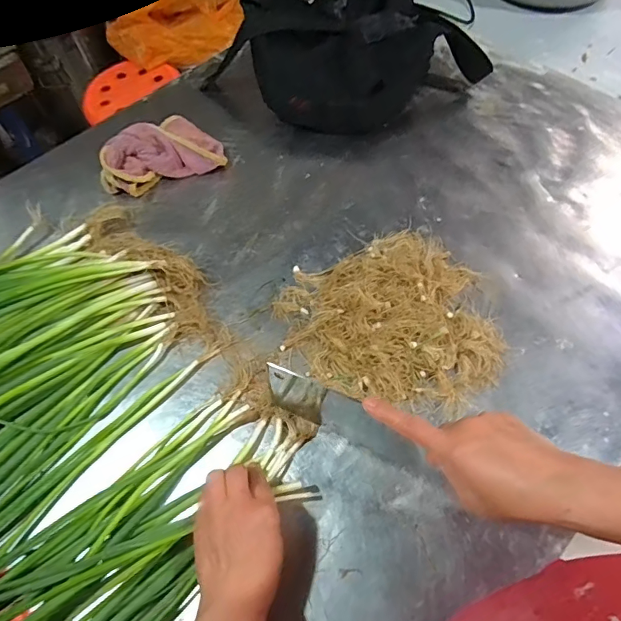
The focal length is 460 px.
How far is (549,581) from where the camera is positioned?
24.3 centimetres

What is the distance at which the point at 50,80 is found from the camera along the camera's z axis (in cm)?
116.8

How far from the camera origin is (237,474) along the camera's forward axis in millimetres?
384

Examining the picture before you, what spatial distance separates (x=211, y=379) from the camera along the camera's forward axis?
1.545ft

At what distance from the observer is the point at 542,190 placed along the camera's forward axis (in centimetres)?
56.2

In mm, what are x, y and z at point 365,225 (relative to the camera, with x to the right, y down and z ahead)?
(68, -102, 552)

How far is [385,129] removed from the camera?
0.619 m

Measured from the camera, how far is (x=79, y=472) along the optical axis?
1.433 ft

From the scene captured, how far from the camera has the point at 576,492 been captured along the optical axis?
27.4cm

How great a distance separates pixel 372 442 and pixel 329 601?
0.137 m

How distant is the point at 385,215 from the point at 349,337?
0.582 ft

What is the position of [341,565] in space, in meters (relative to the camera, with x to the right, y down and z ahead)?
(0.027, 0.218, 0.381)

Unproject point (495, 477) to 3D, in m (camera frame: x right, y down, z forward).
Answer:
(0.123, 0.111, 0.294)

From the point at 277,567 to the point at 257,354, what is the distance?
210mm

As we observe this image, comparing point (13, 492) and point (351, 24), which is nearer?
point (13, 492)

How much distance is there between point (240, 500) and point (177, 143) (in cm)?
43.7

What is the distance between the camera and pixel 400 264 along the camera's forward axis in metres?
0.493

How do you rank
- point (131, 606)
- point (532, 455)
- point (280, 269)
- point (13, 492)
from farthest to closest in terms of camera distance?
1. point (280, 269)
2. point (13, 492)
3. point (131, 606)
4. point (532, 455)

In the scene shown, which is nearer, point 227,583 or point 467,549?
point 227,583

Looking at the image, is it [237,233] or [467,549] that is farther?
[237,233]

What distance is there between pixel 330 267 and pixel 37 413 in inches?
13.05

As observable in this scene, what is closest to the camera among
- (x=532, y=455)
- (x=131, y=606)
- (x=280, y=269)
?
(x=532, y=455)

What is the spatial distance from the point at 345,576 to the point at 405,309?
0.252 m
